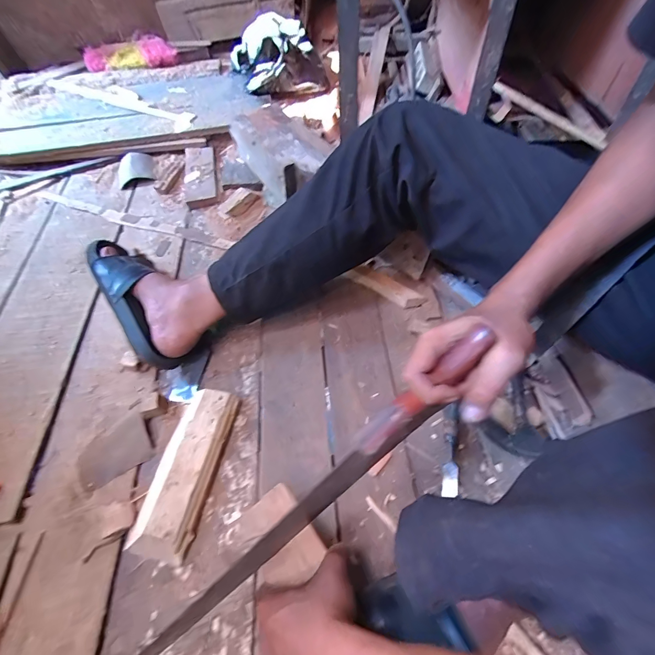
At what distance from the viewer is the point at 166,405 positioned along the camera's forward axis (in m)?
0.553

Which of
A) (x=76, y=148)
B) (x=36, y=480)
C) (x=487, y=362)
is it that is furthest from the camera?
(x=76, y=148)

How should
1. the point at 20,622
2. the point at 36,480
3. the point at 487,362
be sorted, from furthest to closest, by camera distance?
the point at 36,480 > the point at 20,622 > the point at 487,362

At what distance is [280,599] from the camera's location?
1.061 feet

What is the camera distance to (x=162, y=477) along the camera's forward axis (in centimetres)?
49.1

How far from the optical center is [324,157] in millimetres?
666

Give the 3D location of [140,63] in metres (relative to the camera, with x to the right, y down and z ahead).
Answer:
(-0.563, -0.792, 1.048)

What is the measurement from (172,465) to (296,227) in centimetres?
37.1

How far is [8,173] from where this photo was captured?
929 mm

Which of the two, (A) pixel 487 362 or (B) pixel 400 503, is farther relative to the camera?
(B) pixel 400 503

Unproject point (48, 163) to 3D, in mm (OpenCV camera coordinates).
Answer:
(-744, -439, 933)

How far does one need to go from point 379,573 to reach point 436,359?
0.305 metres

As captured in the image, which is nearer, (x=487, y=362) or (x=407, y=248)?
(x=487, y=362)

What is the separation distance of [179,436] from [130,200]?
0.619 m

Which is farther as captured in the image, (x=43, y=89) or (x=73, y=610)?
(x=43, y=89)

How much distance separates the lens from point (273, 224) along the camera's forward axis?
513 millimetres

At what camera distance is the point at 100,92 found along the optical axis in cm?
100.6

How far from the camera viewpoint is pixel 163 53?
1.044 metres

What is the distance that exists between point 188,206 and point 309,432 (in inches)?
23.99

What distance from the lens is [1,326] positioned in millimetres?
659

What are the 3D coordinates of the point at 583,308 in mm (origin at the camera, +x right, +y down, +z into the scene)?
(283, -21, 386)

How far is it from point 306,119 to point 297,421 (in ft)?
2.552

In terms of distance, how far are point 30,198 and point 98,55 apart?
55.1 centimetres
